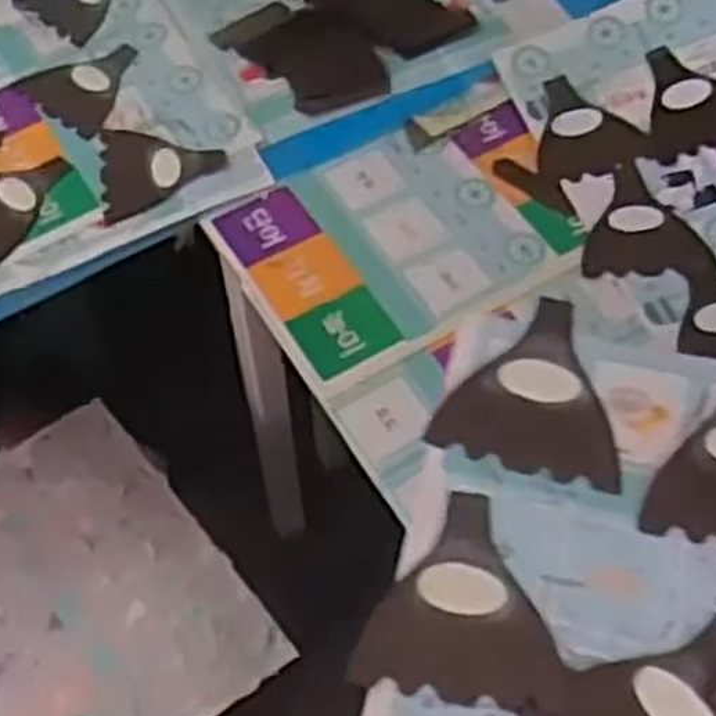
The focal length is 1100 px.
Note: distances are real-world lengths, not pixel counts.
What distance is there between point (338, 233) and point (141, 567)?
0.410m

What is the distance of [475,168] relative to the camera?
3.410ft

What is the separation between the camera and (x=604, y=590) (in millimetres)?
648

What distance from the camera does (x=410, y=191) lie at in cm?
102.9

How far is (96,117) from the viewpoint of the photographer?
1077 millimetres

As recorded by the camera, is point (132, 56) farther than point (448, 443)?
Yes

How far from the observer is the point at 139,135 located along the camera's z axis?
106.6cm

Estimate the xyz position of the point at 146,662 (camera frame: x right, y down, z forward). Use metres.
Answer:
(-0.210, 0.301, 1.091)

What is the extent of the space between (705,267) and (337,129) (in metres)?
0.365

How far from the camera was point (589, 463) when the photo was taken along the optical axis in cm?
68.3

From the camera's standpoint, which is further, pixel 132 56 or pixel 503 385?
pixel 132 56

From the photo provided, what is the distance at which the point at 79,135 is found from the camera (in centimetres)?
106.7

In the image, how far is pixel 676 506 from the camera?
2.191 feet

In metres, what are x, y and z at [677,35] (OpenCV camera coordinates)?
(0.303, -0.307, 1.045)

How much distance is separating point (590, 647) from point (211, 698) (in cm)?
55.8

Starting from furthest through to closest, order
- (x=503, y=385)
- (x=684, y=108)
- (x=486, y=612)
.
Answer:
(x=684, y=108)
(x=503, y=385)
(x=486, y=612)

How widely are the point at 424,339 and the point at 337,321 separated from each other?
0.079 meters

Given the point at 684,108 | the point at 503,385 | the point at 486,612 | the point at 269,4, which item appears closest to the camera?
the point at 486,612

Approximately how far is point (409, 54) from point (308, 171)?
0.170m

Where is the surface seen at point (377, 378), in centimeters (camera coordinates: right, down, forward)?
(1.6, 1.7, 93.0)

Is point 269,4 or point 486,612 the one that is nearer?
point 486,612

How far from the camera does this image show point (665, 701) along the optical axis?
2.038 ft

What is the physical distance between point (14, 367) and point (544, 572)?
1028 mm
